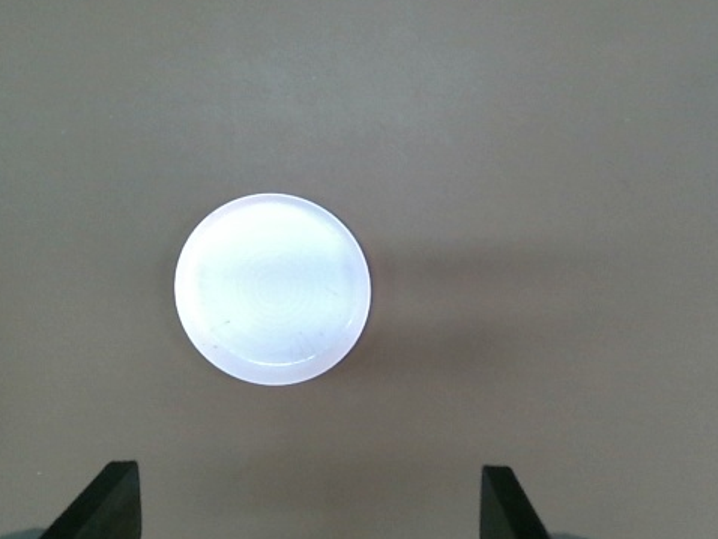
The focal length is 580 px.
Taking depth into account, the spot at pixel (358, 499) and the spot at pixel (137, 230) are 34.8 cm apart.
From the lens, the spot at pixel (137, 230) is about 55.3 cm away.
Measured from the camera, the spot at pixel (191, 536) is 60.2 cm away.
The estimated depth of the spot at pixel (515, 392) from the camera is 57.8 cm.
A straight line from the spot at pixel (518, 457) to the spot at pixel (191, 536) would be 34.8 cm long.
